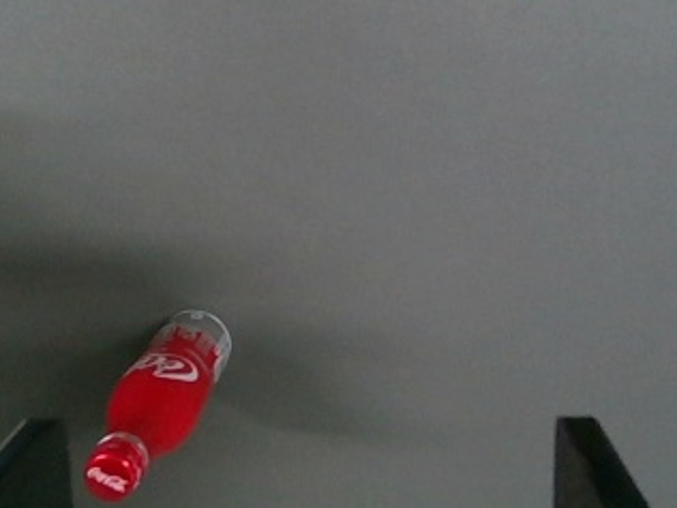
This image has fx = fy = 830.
- In three-dimensional space, how far apart are the spot at pixel 309,97 and the spot at pixel 545,35?
- 16.7 cm.
- Report the depth value at the spot at pixel 551,185.
- 57.4 cm.
- What is the depth value of the spot at pixel 369,140?
- 57.1 cm.
- How far are the spot at pixel 418,146 and the spot at pixel 133,50 from each other?
- 20.9 cm.
- What is the distance between the camera and the spot at pixel 309,97?
- 56.5 cm.
- please estimate depth for the spot at pixel 418,146
- 57.1 cm.
- how far is it the spot at pixel 320,108 to the spot at pixel 369,140
- 4.1 cm.
- Range to the spot at pixel 545,35?
- 54.8 cm.
